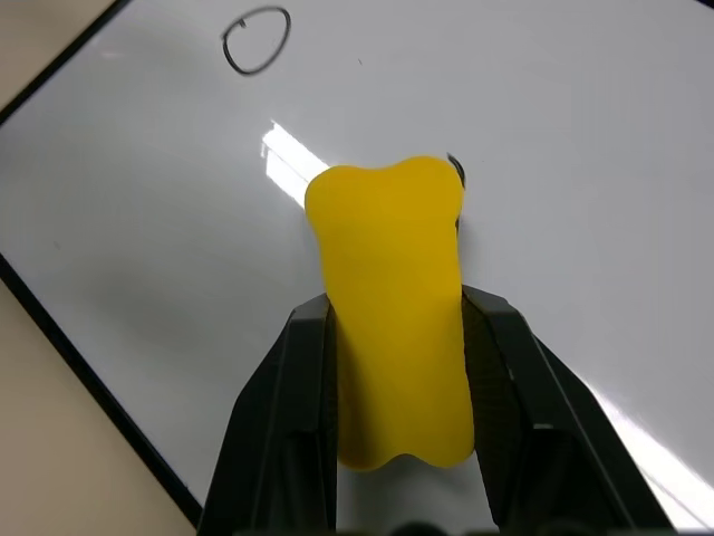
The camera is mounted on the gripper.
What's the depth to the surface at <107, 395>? I'd estimate 12.3 centimeters.
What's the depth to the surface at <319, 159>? I'd estimate 13.4 centimeters.
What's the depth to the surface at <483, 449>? I'd estimate 8.0 centimeters.
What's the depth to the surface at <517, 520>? I'd estimate 6.9 centimeters.
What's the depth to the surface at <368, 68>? I'd estimate 14.0 centimeters.
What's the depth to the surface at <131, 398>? I'd estimate 12.1 centimeters.
